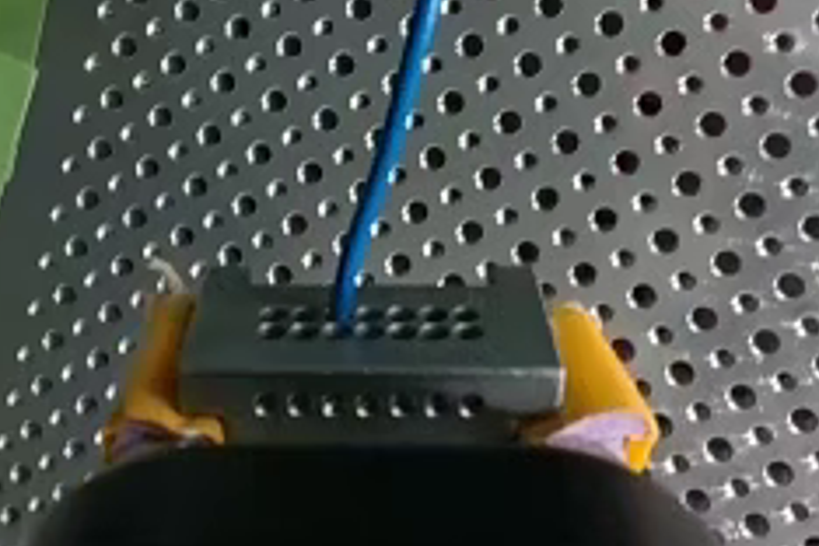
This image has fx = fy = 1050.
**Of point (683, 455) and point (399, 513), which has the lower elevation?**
point (683, 455)

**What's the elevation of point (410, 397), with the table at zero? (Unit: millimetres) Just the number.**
244

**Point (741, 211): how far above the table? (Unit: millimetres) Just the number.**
0

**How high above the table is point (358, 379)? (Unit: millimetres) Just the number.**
246

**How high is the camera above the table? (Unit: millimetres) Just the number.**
348

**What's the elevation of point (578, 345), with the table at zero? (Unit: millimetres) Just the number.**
228

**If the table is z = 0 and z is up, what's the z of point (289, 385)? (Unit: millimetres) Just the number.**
248

